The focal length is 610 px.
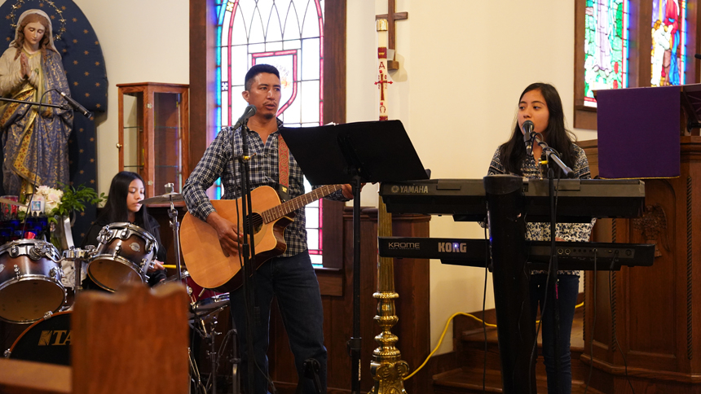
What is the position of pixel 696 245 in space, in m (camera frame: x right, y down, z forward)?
(1.59, 0.22, 2.81)

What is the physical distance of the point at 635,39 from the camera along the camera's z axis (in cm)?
533

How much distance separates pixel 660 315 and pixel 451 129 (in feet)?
5.34

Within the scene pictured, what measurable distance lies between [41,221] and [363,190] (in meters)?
2.40

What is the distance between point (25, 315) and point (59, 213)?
101 cm

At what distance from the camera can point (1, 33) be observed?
5.10m

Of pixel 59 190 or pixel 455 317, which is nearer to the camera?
pixel 455 317

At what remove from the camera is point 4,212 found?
15.7 ft

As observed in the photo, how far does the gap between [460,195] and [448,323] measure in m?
2.32

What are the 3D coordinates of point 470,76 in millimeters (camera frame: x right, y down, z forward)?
(781, -781, 3971)

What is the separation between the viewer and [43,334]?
3.16 metres

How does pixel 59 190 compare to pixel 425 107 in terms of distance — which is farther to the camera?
pixel 59 190

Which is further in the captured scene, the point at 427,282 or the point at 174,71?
the point at 174,71

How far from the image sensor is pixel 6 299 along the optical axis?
146 inches

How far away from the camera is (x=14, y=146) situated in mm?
4832

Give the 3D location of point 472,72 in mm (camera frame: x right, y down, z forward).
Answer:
(794, -815, 3979)

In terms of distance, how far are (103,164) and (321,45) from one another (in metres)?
2.20

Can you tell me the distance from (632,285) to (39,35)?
4.64 metres

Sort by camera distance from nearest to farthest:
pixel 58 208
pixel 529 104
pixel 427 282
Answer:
pixel 529 104 → pixel 427 282 → pixel 58 208

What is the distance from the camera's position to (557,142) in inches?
98.0

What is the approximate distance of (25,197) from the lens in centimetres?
476

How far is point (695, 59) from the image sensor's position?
5.68m

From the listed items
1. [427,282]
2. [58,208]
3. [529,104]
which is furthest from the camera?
[58,208]
